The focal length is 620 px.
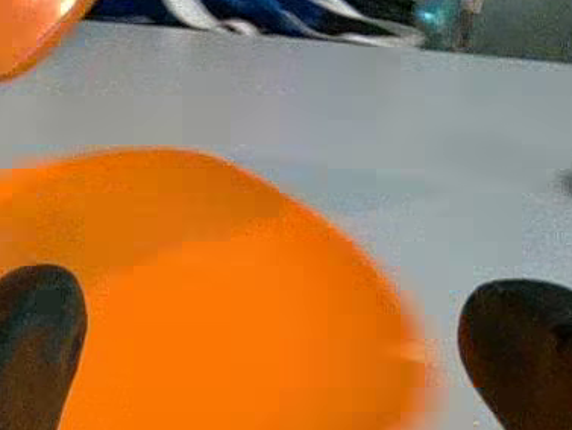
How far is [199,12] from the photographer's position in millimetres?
755

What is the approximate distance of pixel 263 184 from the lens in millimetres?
270

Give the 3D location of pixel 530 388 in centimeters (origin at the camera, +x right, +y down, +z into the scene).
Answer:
(3.4, 2.4, 8.7)

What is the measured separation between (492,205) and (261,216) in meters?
0.140

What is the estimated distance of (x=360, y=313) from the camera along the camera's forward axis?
0.208m

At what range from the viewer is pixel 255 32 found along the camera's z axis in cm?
71.8

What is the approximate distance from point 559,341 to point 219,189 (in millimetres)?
199

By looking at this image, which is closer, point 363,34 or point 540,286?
point 540,286

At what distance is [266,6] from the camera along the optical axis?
2.623ft

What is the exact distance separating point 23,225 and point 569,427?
210 mm

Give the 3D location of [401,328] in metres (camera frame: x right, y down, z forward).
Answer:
(0.037, 0.037, 0.199)

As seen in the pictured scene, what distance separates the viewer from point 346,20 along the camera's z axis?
32.65 inches

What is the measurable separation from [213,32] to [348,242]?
499mm

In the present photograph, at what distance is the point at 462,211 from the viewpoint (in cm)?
31.8

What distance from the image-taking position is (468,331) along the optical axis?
0.333 ft

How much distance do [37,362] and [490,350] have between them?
0.066 m

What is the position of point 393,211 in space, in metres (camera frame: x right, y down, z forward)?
(0.052, -0.001, 0.306)

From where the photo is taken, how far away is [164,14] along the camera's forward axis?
2.508 ft

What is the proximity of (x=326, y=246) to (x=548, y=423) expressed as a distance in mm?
157
